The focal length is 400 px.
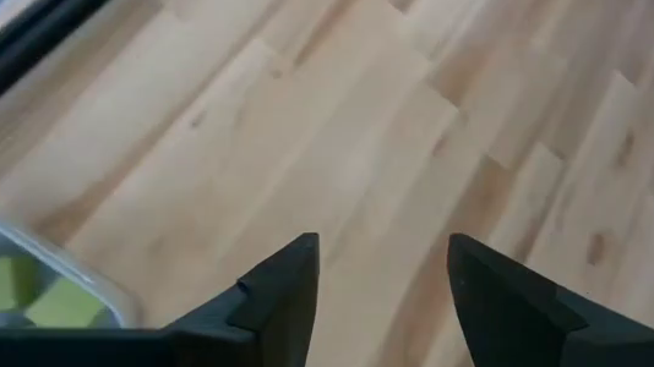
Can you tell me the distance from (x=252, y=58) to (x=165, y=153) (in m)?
0.102

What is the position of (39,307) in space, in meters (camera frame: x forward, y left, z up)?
(0.230, 0.160, -0.069)

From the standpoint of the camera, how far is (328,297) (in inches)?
11.90

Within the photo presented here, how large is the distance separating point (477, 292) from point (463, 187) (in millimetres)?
277

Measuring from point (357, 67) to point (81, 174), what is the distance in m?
0.225

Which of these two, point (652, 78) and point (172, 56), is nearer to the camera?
point (172, 56)

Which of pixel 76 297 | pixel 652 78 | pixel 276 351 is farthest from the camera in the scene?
pixel 652 78

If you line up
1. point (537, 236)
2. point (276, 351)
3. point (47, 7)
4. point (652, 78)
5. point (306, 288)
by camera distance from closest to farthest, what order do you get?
point (276, 351) → point (306, 288) → point (47, 7) → point (537, 236) → point (652, 78)

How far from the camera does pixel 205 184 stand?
0.298m

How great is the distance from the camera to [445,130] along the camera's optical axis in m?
0.354

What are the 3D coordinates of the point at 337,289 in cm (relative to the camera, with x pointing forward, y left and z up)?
(30.5, -0.8, -8.1)

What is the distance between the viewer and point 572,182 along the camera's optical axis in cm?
37.8

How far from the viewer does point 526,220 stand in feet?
1.171

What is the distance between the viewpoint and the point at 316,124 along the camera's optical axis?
12.87 inches

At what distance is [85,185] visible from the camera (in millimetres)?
279

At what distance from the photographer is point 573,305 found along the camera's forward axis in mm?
65

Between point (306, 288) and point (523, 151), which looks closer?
point (306, 288)

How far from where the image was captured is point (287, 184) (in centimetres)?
31.2

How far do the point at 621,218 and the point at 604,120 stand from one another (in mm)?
106

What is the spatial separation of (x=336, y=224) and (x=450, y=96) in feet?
0.538

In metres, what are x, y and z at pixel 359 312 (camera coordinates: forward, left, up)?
(0.305, -0.025, -0.100)

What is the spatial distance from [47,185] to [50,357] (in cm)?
28.7

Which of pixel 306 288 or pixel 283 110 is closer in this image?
pixel 306 288
